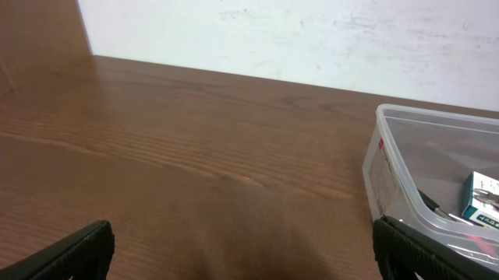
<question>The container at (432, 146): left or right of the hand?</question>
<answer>Right</answer>
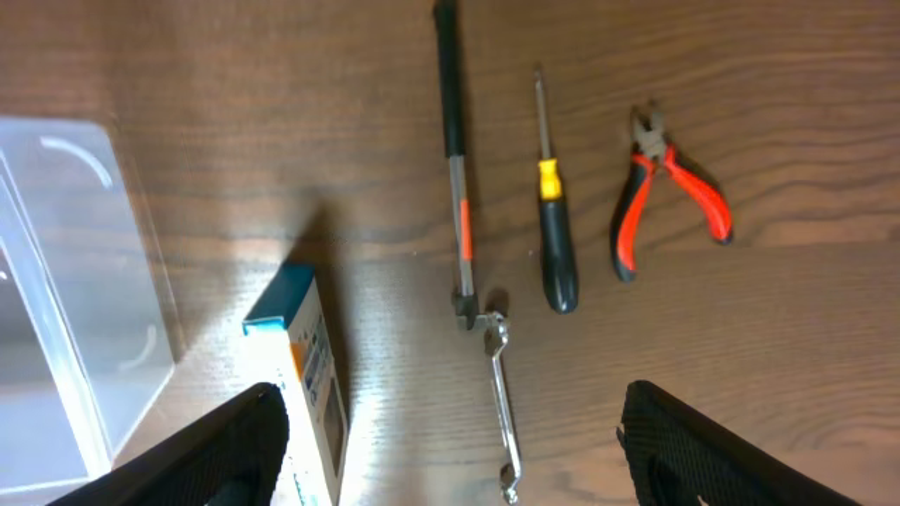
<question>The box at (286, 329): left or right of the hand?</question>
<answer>Left</answer>
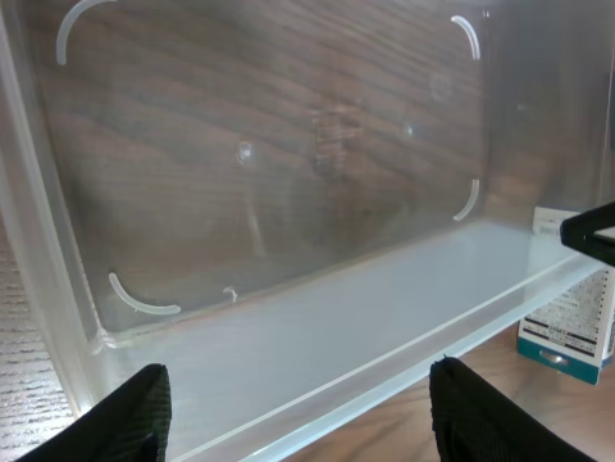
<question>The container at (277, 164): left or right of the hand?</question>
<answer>Left</answer>
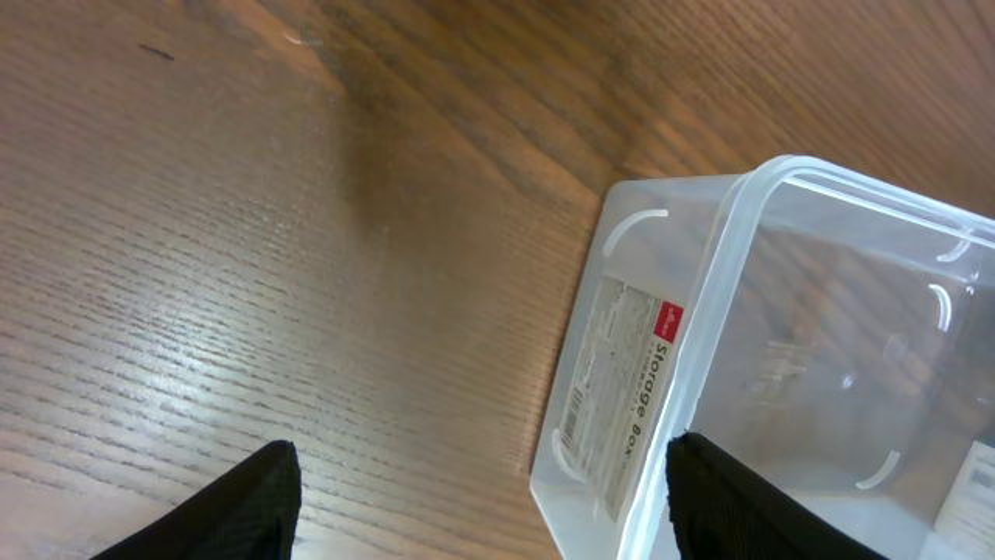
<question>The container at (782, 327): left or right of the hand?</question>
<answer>Right</answer>
